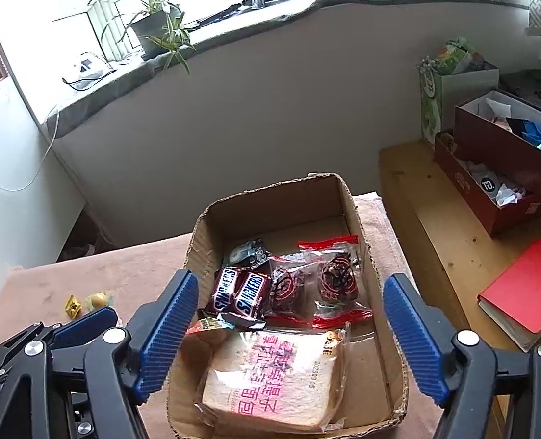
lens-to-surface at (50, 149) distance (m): 0.762
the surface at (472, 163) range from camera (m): 0.578
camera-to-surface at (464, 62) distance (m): 0.545
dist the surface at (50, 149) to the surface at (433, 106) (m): 1.136
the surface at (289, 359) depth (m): 0.215
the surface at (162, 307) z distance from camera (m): 0.095
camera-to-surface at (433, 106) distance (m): 0.659
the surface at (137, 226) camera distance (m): 0.993
